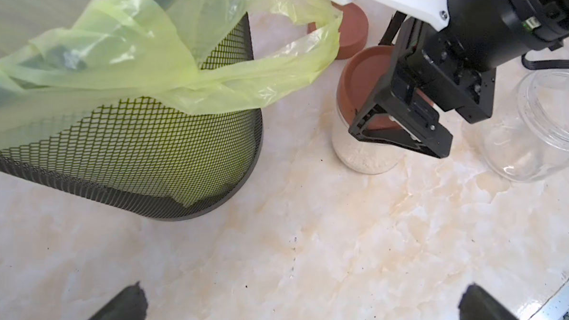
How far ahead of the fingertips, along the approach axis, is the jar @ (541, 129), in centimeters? 18.8 centimeters
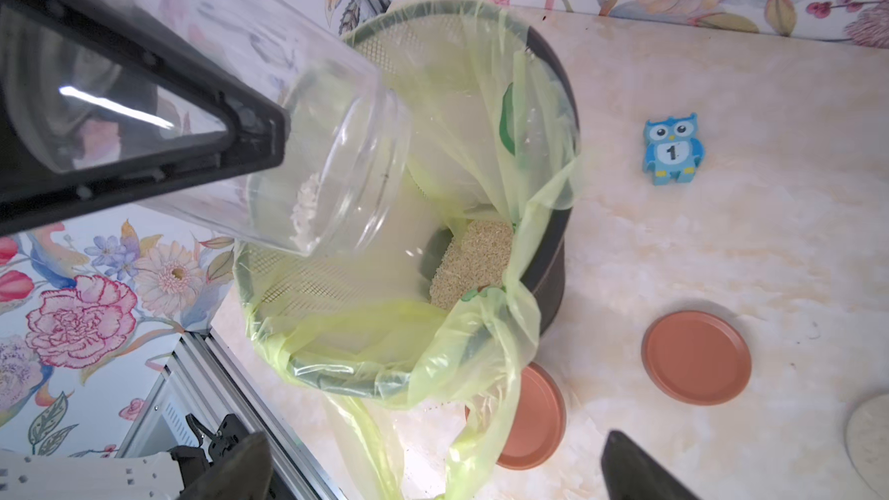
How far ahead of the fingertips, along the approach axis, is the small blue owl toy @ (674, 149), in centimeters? 31.8 centimeters
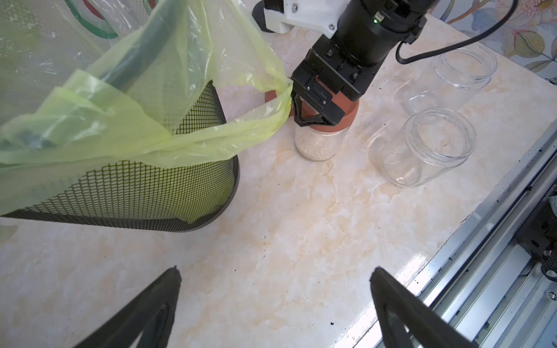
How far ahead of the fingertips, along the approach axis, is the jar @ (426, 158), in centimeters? 17.2 centimeters
